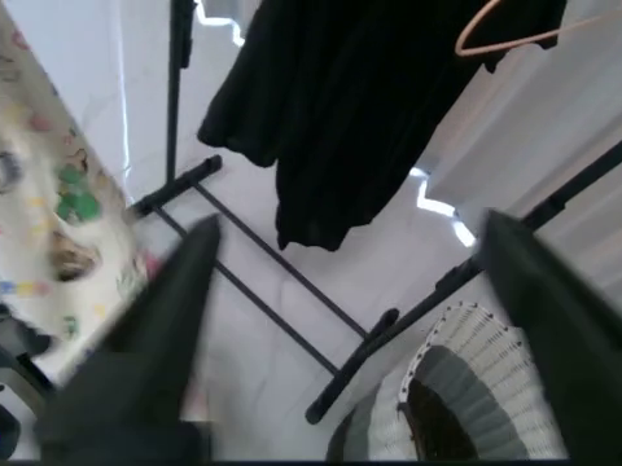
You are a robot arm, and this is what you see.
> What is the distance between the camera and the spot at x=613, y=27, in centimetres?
about 89.3 cm
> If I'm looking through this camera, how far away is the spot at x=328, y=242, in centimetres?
about 88.4 cm
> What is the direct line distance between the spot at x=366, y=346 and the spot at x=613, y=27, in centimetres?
about 95.3 cm
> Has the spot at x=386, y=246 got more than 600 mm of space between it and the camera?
yes
